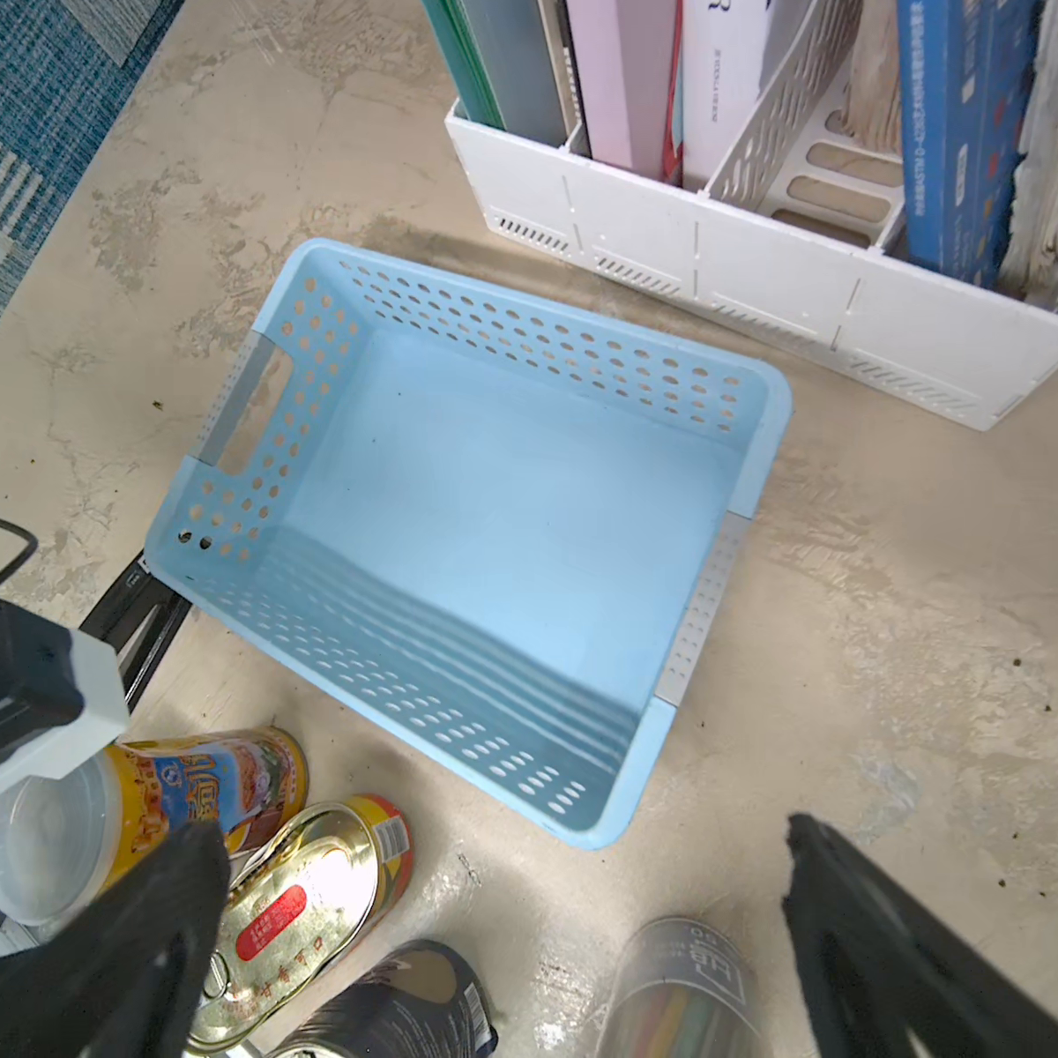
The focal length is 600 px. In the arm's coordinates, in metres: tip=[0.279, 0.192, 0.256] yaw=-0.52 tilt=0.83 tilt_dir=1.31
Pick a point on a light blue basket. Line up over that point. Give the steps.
Light blue basket: pixel (456, 519)
Going straight down, the gripper lands at: (610, 789)
Gap right in the image: about -0.101 m
Gap up in the image: about 0.144 m
Image right, in the arm's axes = (cos(yaw), sin(yaw)) = (cos(-0.52), sin(-0.52)) = (0.868, -0.497)
Image up, in the arm's axes = (-sin(yaw), cos(yaw)) = (0.497, 0.868)
Move = gap right * image right + gap up * image up = -0.101 * (0.868, -0.497) + 0.144 * (0.497, 0.868) = (-0.016, 0.175) m
Goal = tip + move = (0.279, 0.192) + (-0.016, 0.175) = (0.263, 0.367) m
Distance to move = sqrt((-0.016)^2 + 0.175^2) = 0.176 m
Lined up before the move (within 0.02 m)? 0.176 >= 0.02, so no
